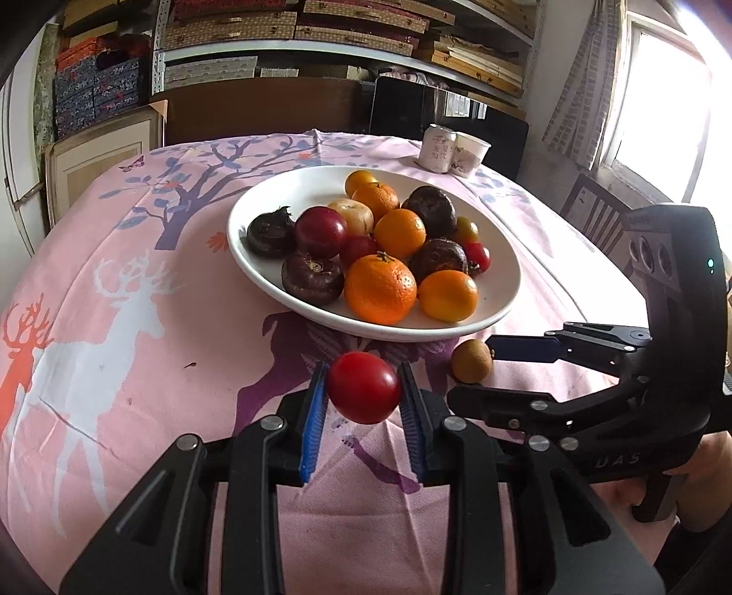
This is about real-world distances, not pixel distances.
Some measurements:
1. distance pixel (352, 101) and pixel (363, 203)
About 1066 millimetres, straight-line.
2. Which is the more distant of pixel (235, 196) and pixel (289, 426)?
Pixel (235, 196).
3. Give me the range from the camera to pixel (352, 101).
It's about 988 millimetres away.
4. Pixel (363, 203) — depth?
Somewhere near 249 millimetres.
5. What's the z-distance of pixel (336, 62) from the camera?
925 millimetres, roughly.
6. So is pixel (137, 245) further from the camera than 100 millimetres, would you say?
Yes
